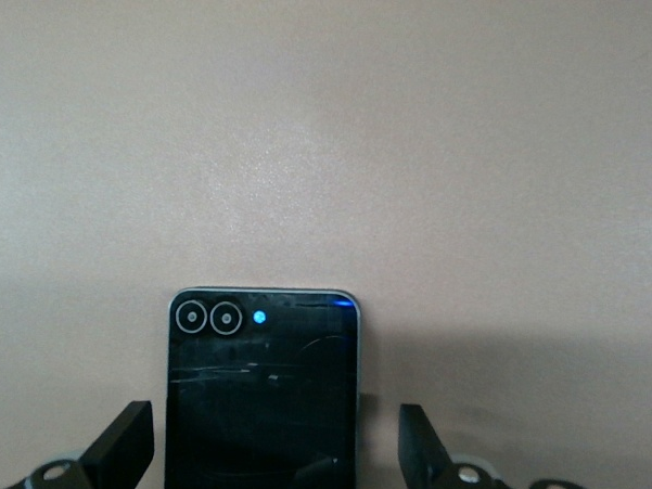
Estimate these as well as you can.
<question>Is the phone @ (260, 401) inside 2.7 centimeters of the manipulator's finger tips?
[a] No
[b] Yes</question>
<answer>[b]</answer>
